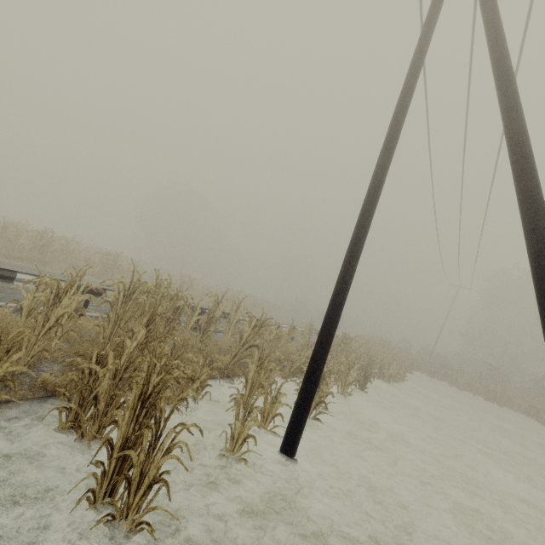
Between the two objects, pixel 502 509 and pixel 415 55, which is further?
pixel 502 509

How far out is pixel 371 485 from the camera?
5457mm

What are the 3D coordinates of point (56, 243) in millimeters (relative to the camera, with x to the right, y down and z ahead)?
(-11685, -1590, 14750)

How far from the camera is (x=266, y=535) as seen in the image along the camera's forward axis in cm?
345

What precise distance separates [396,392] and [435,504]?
1183cm

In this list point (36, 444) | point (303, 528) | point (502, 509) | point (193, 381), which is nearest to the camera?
point (36, 444)

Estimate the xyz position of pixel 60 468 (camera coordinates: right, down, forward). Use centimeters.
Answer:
(-260, 240, 333)

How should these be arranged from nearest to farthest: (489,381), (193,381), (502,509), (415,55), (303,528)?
(303,528) < (193,381) < (415,55) < (502,509) < (489,381)

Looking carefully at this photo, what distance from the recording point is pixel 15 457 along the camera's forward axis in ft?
10.7

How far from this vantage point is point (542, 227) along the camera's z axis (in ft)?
10.9

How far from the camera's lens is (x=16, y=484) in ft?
9.72

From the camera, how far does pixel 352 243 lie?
4.91 meters

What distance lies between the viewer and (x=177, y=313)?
7.38 metres

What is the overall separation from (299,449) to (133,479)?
4.19m

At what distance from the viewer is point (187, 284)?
915 inches

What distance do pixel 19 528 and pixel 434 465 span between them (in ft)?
30.1

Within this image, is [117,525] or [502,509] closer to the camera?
[117,525]

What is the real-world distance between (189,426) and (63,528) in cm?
151

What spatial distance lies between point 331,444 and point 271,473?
8.55 ft

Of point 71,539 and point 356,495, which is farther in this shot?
point 356,495

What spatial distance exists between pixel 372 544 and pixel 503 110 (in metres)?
6.58

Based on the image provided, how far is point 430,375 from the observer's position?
83.8 feet
